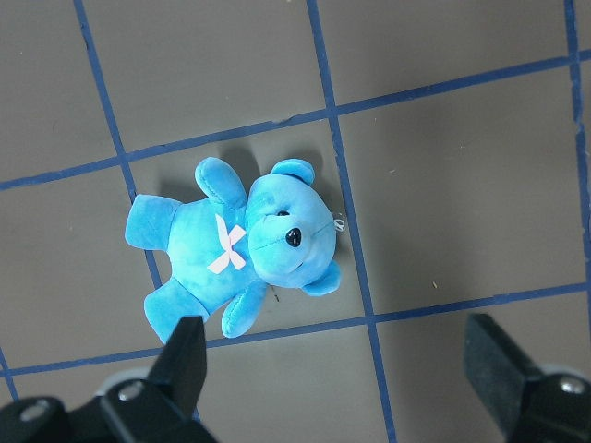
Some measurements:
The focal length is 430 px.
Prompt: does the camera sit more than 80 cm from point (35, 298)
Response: Nope

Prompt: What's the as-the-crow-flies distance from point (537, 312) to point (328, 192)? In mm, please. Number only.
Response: 259

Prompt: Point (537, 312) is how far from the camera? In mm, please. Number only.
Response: 457

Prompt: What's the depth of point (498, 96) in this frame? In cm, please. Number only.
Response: 43.0

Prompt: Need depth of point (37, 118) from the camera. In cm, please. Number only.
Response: 48.1

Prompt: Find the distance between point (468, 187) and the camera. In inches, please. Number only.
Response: 17.5

